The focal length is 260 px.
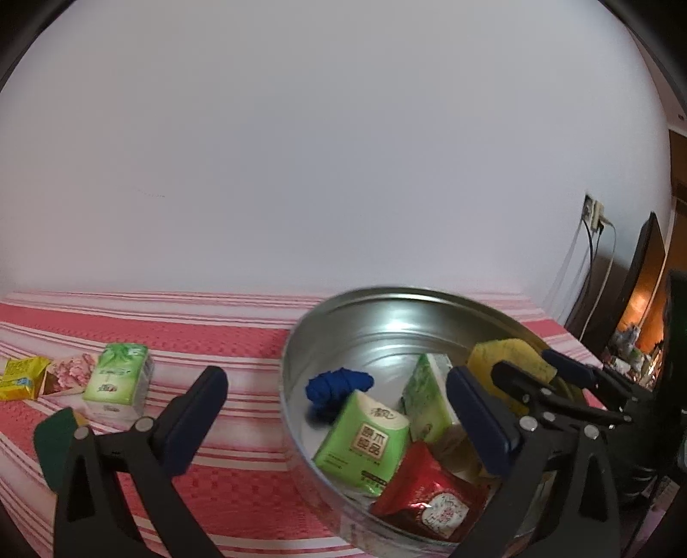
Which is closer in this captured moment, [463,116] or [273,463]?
[273,463]

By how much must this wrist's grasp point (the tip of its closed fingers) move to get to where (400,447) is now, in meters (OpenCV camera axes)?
(0.044, 0.078, 0.026)

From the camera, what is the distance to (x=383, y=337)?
0.900ft

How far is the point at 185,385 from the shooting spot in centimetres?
19.3

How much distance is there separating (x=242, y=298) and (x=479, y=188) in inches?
15.15

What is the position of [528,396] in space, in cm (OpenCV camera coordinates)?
(11.4, 6.5, 11.6)

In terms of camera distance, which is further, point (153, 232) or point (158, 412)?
point (153, 232)

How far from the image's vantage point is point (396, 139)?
29.4cm

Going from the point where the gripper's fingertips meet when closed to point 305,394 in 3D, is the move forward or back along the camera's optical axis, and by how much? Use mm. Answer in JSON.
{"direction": "forward", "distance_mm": 79}

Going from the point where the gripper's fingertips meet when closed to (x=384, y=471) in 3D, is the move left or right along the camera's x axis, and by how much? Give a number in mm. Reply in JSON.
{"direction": "right", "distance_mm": 30}

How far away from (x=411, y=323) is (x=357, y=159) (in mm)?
208

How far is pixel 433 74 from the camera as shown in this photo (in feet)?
0.829

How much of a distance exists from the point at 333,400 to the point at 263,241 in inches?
8.40

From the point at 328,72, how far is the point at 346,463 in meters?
0.383

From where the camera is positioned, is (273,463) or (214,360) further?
(214,360)

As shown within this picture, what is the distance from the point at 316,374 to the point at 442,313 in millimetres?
161

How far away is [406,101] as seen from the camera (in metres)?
0.271

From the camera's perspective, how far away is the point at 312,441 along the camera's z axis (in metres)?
0.177

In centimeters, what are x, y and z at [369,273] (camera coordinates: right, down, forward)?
(4.5, -2.0, 37.4)

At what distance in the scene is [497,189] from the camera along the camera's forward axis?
0.352 meters

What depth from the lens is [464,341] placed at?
282 mm

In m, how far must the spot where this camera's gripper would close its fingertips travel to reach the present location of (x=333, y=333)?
0.118

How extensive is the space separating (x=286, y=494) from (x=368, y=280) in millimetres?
298

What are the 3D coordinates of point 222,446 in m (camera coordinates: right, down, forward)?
(-0.084, 0.116, 0.152)

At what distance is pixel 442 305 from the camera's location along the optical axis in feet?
0.949
